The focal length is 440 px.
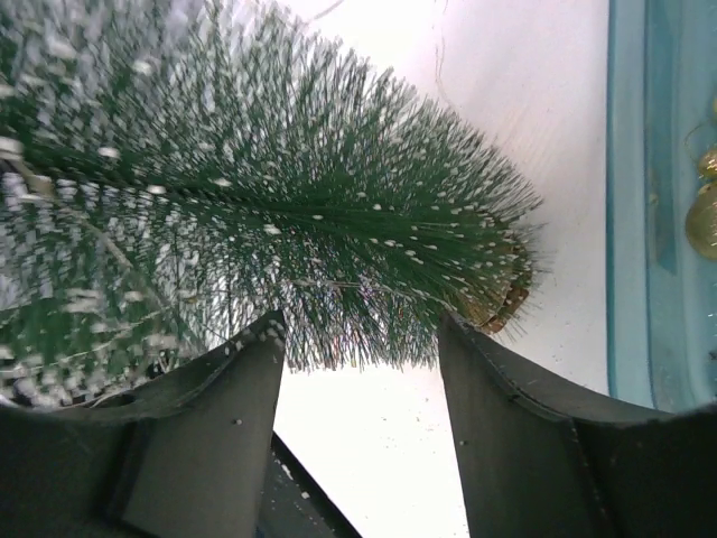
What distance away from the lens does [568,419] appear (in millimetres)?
60

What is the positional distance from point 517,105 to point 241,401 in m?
0.273

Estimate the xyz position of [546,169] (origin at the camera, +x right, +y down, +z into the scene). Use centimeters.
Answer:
(11.5, -6.4, 27.4)

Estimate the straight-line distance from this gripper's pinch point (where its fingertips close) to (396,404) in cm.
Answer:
17.8

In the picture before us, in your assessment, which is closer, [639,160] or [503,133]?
[639,160]

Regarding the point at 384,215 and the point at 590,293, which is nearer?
the point at 384,215

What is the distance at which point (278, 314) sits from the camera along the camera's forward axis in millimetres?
146

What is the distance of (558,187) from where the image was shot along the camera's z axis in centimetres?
26.8

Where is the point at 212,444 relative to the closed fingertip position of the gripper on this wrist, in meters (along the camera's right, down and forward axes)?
(-0.027, 0.016, -0.067)

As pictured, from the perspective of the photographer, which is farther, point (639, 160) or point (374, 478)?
point (374, 478)

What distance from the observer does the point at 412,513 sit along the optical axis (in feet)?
0.941

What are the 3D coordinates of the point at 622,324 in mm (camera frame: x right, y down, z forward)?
(99, 20, 166)

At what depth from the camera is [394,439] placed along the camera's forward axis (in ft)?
0.996

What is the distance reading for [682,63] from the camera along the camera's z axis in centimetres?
23.7

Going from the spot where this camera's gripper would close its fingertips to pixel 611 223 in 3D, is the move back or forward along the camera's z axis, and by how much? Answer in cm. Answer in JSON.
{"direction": "forward", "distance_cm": 2.4}

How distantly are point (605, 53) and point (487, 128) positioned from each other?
80mm

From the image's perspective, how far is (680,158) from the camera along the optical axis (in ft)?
0.728

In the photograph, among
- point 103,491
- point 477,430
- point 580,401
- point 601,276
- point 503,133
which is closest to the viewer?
point 103,491

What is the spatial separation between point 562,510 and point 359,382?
0.271m

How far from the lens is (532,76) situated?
290 millimetres

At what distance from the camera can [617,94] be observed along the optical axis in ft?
0.595

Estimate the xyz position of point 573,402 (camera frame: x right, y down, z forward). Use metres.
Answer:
(0.035, 0.022, 0.074)

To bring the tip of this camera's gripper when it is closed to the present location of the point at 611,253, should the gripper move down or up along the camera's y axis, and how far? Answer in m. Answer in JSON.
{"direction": "up", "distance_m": 0.024}

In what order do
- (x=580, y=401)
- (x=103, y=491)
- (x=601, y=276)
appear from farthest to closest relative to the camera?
(x=601, y=276) > (x=580, y=401) > (x=103, y=491)

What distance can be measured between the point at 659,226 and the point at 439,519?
0.697ft

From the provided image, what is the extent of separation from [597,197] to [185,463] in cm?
25.8
